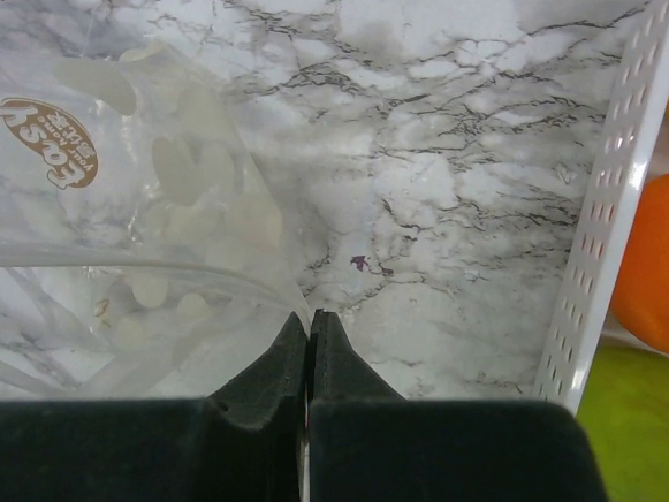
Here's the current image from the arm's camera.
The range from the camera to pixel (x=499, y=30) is 22.6 cm.
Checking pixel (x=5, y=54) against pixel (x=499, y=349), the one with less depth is pixel (x=499, y=349).
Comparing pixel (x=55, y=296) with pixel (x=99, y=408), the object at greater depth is pixel (x=55, y=296).
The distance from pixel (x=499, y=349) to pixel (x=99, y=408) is 24.1 cm.
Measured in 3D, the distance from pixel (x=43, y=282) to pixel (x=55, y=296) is 1.4 cm.
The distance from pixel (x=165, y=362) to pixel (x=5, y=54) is 23.3 cm.
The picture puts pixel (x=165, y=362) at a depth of 29.9 cm.
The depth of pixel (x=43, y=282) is 31.6 cm.
